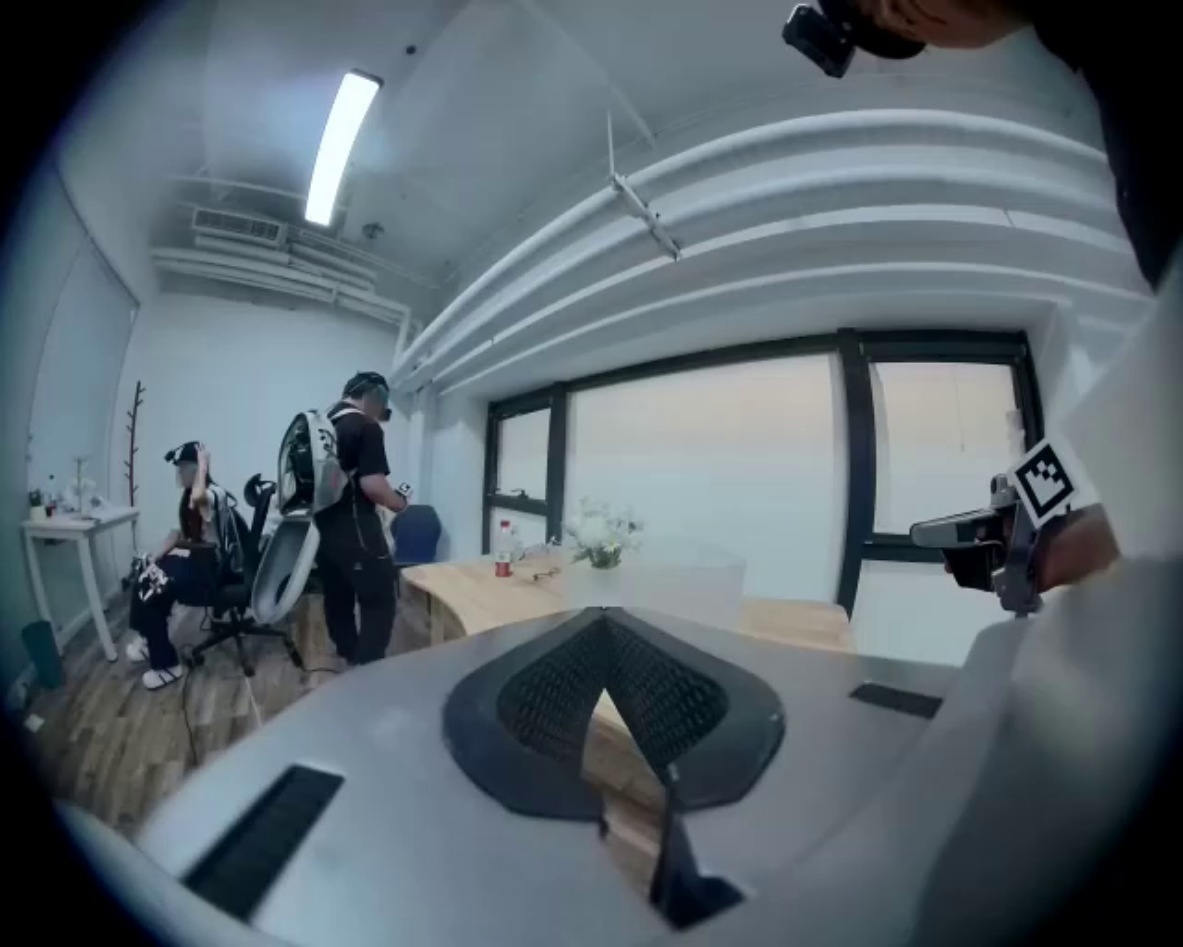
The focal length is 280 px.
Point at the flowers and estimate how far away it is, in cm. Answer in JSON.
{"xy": [603, 531], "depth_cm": 49.6}
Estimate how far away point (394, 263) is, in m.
1.953
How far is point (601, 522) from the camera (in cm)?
50.3
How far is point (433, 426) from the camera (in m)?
2.492
